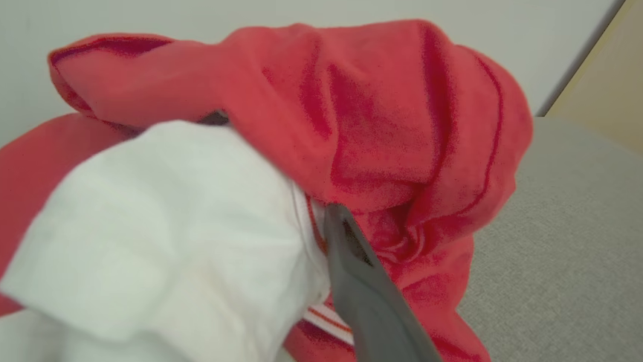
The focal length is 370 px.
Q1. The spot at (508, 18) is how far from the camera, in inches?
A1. 25 in

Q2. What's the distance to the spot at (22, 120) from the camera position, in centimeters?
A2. 28 cm

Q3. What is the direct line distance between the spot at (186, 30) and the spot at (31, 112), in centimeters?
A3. 16 cm

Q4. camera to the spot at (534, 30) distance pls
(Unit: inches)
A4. 28 in

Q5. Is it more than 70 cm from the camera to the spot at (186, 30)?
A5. no

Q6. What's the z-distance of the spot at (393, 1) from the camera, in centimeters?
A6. 46 cm

